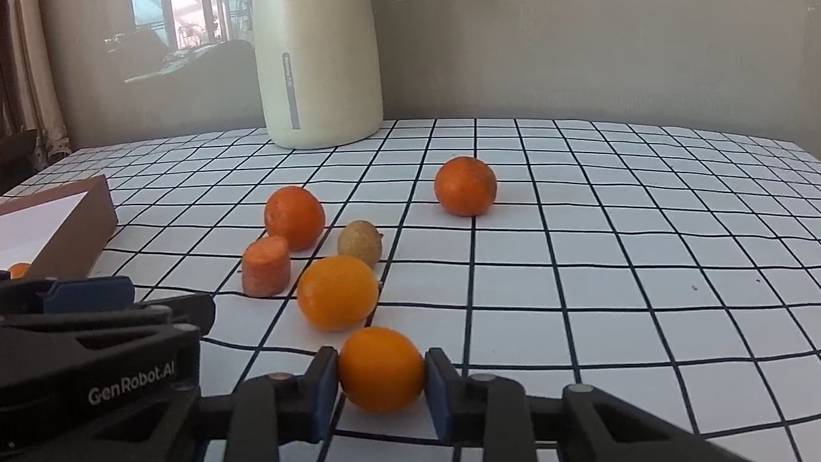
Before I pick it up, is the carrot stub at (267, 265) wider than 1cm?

Yes

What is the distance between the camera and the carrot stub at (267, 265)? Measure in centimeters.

Roughly 22.6cm.

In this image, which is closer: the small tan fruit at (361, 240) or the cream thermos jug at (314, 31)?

The small tan fruit, by the look of it.

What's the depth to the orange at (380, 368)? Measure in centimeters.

Its depth is about 13.1cm.

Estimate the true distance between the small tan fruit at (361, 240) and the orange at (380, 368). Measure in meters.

That's roughly 0.115m.

